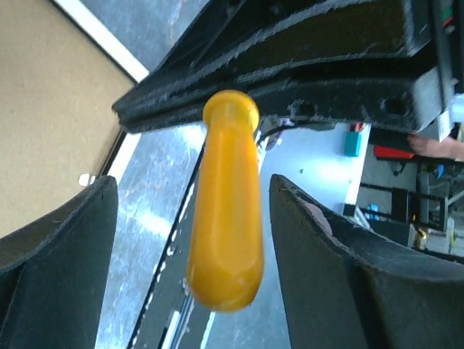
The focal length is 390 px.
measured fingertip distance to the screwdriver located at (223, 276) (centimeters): 7.3
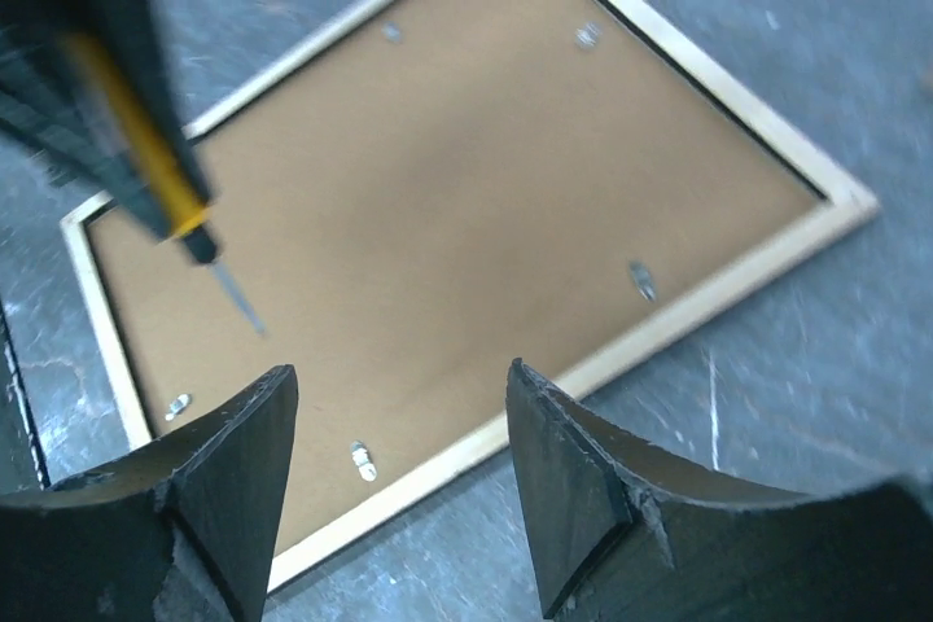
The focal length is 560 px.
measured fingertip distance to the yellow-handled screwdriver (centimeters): 11.4
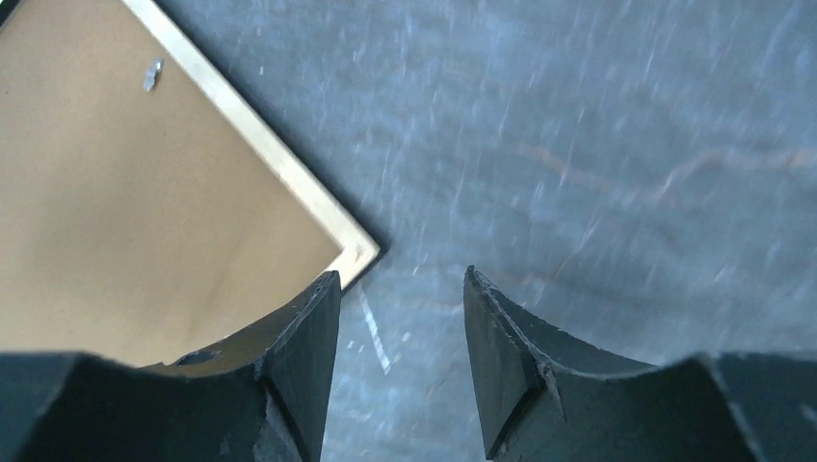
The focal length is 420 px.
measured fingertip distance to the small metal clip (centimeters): 24.2
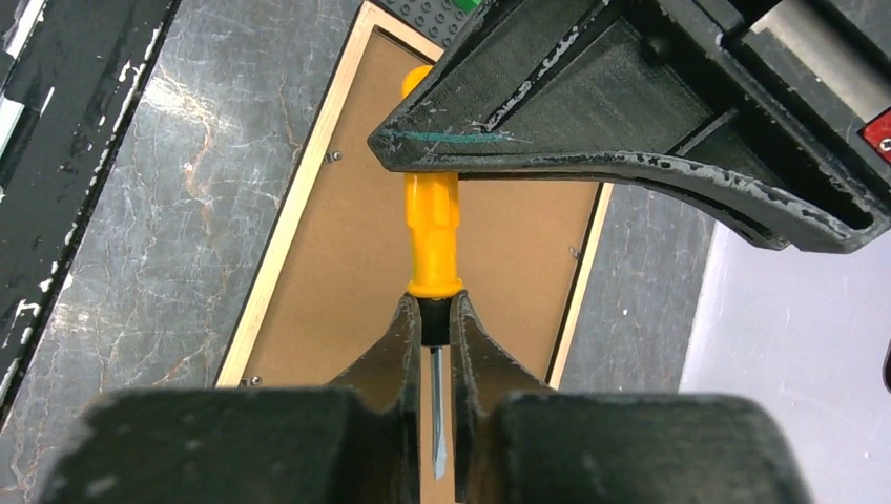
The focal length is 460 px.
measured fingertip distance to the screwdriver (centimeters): 3.8
